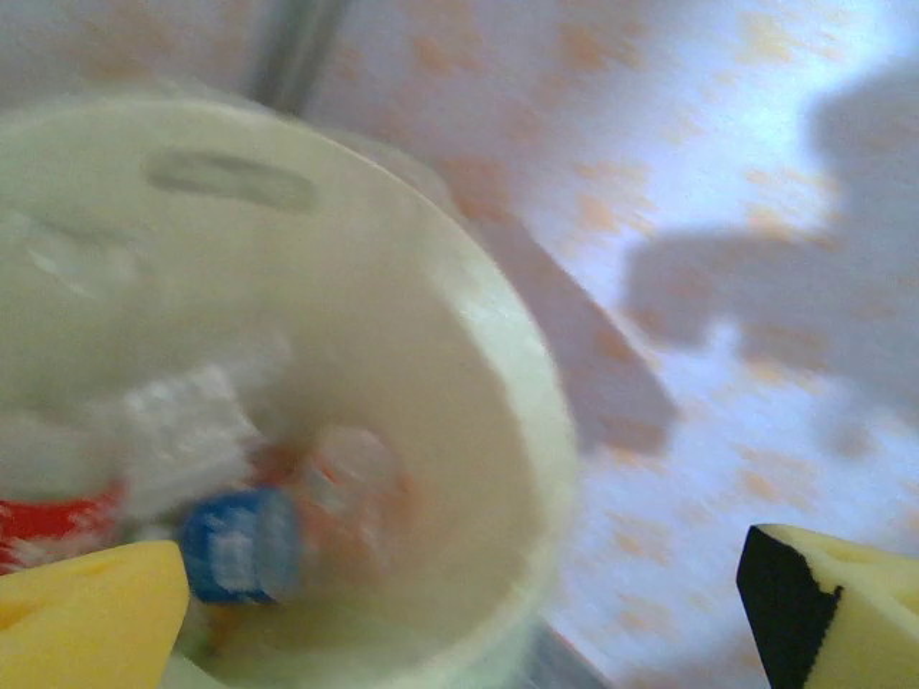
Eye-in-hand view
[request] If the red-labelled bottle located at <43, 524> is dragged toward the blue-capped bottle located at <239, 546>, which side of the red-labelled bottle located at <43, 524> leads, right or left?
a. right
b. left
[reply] a
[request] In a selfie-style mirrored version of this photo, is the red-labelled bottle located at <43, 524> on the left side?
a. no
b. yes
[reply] a
